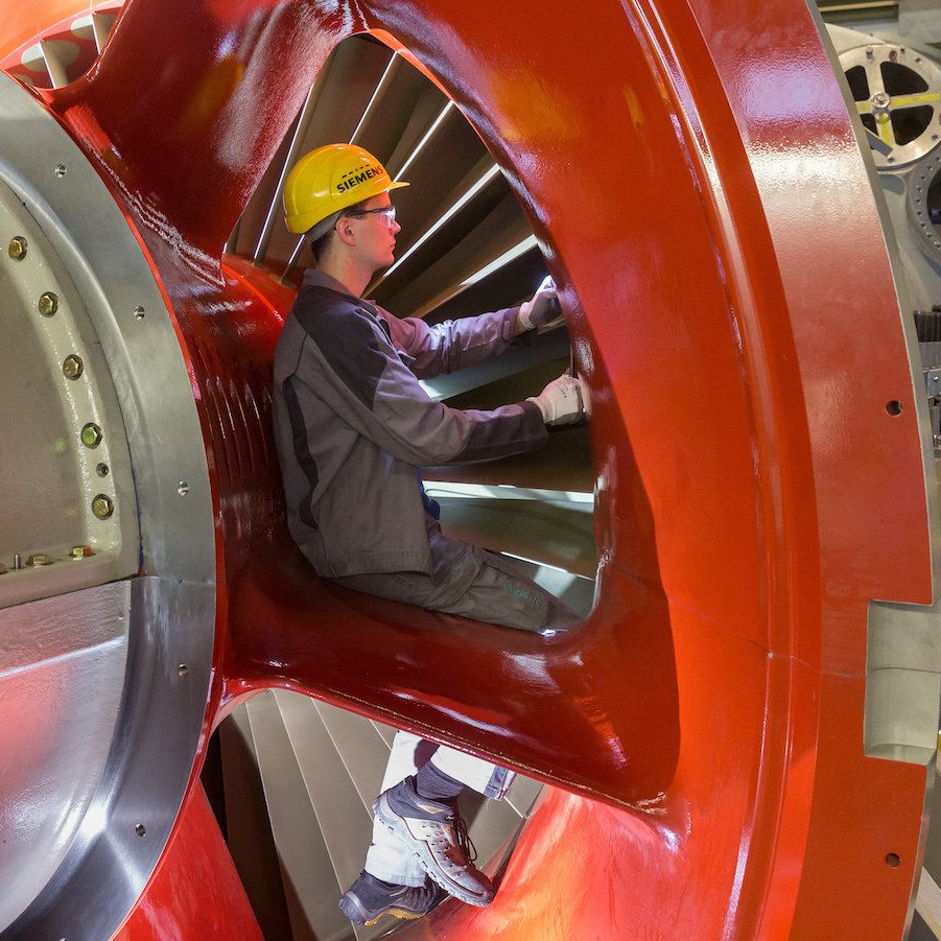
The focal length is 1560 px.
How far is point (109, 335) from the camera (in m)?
2.438
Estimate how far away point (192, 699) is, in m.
2.443
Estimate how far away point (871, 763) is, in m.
2.115
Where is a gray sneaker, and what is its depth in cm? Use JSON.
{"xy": [436, 841], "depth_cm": 301.5}
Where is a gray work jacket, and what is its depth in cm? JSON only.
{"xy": [379, 423], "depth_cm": 303.5}
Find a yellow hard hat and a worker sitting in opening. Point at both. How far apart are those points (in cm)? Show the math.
Yellow hard hat: pixel (332, 183), depth ≈ 333.9 cm
Worker sitting in opening: pixel (385, 498), depth ≈ 306.3 cm
Gap across the image ≈ 66.6 cm
Depth gap = 333.9 - 306.3 = 27.6 cm
Total distance = √(gap across the image² + depth gap²) = √(66.6² + 27.6²) = 72.1 cm
